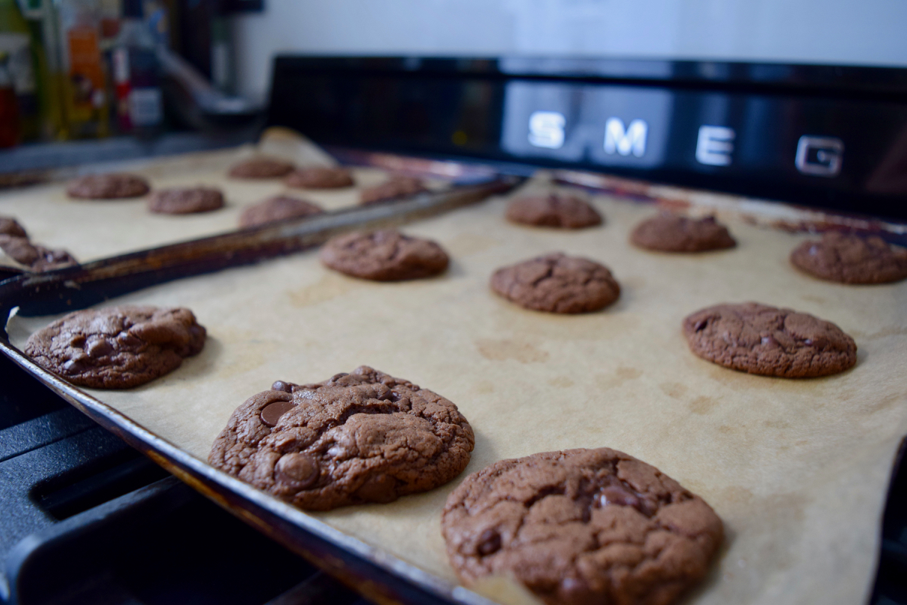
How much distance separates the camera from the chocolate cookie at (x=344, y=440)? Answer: 25 centimetres
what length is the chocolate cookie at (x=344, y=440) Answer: 7 centimetres
